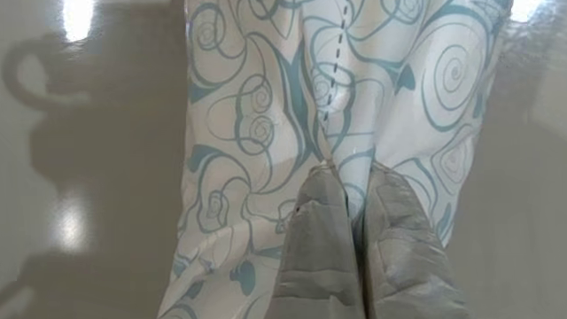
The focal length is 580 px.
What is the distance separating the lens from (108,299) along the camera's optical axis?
288mm

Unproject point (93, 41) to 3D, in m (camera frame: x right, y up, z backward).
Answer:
(-0.083, 0.052, -0.262)

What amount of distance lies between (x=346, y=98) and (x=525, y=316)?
0.591ft

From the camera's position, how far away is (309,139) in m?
0.154

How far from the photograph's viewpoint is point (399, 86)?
0.513ft

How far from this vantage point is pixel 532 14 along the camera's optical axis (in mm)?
245

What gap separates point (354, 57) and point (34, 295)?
225mm

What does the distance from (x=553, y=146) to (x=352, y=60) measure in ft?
0.483

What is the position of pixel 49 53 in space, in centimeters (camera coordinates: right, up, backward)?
(-10.4, 4.7, -26.5)

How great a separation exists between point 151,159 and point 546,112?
0.585ft

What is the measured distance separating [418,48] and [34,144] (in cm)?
19.2

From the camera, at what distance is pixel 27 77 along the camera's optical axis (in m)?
0.268

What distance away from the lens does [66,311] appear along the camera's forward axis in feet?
0.959

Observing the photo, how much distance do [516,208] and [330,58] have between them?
0.152 meters

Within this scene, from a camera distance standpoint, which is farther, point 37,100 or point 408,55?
point 37,100

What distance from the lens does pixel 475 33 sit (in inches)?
6.63

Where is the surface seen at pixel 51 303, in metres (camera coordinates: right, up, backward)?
(-0.118, -0.074, -0.292)

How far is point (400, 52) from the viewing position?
0.152 m

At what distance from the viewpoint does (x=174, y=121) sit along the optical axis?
0.265 meters

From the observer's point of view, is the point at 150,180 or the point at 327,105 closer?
the point at 327,105
